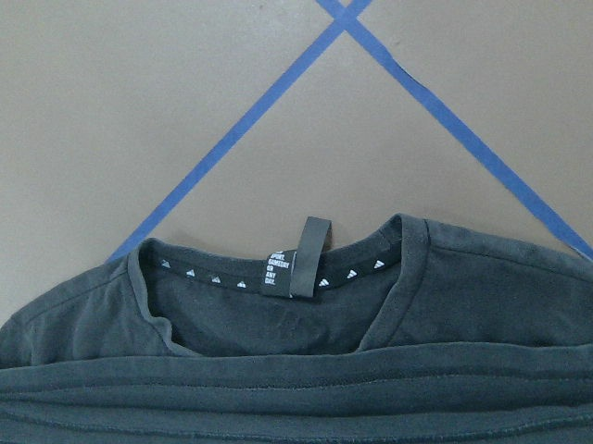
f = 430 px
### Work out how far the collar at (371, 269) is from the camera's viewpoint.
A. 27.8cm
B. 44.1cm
A. 27.8cm

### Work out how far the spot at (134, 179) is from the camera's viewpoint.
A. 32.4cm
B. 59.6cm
A. 32.4cm

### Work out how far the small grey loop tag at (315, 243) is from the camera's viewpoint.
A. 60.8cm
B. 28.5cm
B. 28.5cm

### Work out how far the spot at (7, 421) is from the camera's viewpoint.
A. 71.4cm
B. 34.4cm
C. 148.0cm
B. 34.4cm

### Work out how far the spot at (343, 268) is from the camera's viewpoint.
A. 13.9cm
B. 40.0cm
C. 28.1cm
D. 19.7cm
C. 28.1cm

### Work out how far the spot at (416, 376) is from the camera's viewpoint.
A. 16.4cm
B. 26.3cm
B. 26.3cm

